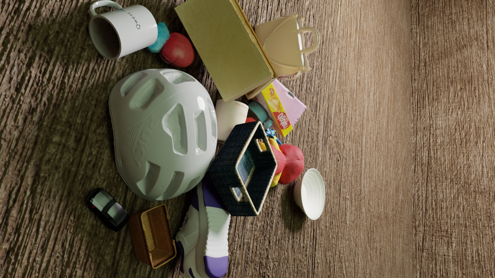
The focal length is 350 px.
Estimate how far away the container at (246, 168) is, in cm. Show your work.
Endpoints: (260, 121), (227, 210)
Physical size ≈ 22.1 cm
Apparent size = √((260 - 227)² + (210 - 121)²) = 95 px
Depth = focal length × physical size / apparent size = 350 × 22.1 / 95 = 81.4 cm
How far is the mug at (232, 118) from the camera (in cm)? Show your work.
Endpoints: (222, 99), (222, 143)
Physical size ≈ 11.4 cm
Apparent size = 143 - 99 = 44 px
Depth = focal length × physical size / apparent size = 350 × 11.4 / 44 = 90.7 cm
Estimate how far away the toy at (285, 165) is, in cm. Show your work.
Endpoints: (269, 136), (283, 184)
Physical size ≈ 15.3 cm
Apparent size = √((283 - 269)² + (184 - 136)²) = 50 px
Depth = focal length × physical size / apparent size = 350 × 15.3 / 50 = 107.1 cm
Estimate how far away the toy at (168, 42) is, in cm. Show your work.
Endpoints: (157, 37), (193, 60)
Physical size ≈ 9.7 cm
Apparent size = √((193 - 157)² + (60 - 37)²) = 43 px
Depth = focal length × physical size / apparent size = 350 × 9.7 / 43 = 79.0 cm
